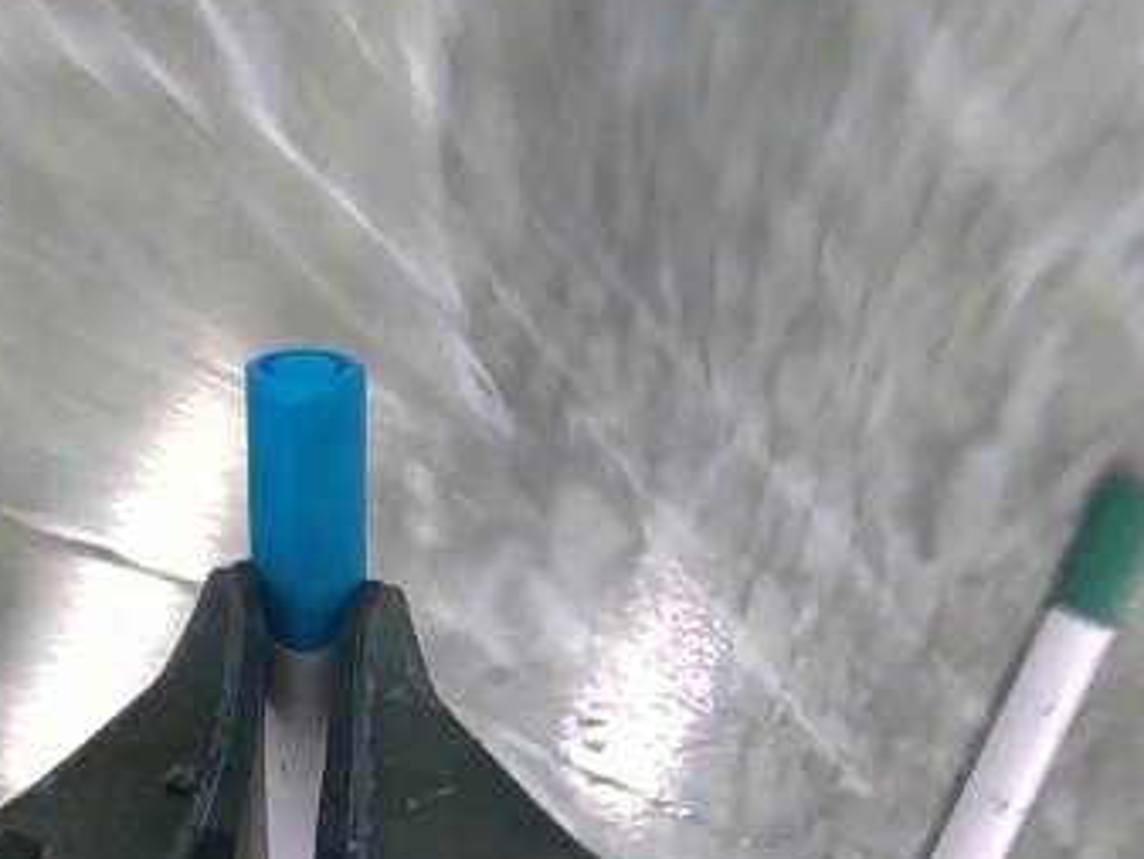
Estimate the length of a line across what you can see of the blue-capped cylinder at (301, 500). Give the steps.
Real size ≈ 1.2 cm
Endpoints: (249, 500), (364, 500)
Size in the image = 364 − 249 = 115 px
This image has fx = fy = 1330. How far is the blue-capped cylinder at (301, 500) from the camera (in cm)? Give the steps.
Distance = focal length × real size ÷ size in the image = 1330 × 1.2 ÷ 115 = 13.9 cm
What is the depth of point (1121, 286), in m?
0.268
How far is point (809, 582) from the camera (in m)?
0.276
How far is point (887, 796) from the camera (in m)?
0.282
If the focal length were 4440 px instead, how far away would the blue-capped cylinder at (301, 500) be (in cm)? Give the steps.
Distance = focal length × real size ÷ size in the image = 4440 × 1.2 ÷ 115 = 46.3 cm
